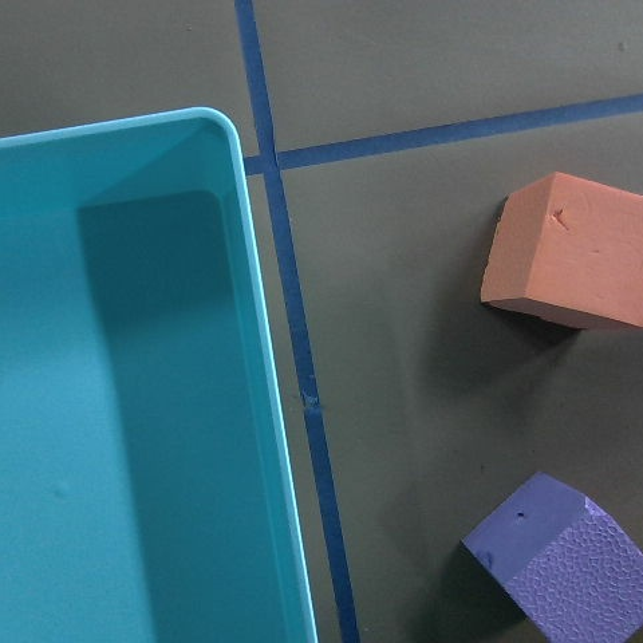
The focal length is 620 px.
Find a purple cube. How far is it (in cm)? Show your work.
Position in the image: (571, 555)
Opposite edges: (522, 610), (617, 524)
Size in pixels = √((617 - 522)² + (610 - 524)²) = 128 px
Real size ≈ 6.2 cm
Distance = focal length · real size / size in pixels = 620 · 6.2 / 128 = 30.0 cm
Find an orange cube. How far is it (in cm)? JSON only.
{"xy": [580, 249], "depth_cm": 29.8}
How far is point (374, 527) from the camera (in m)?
0.35
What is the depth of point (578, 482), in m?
0.36
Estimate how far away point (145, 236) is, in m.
0.34
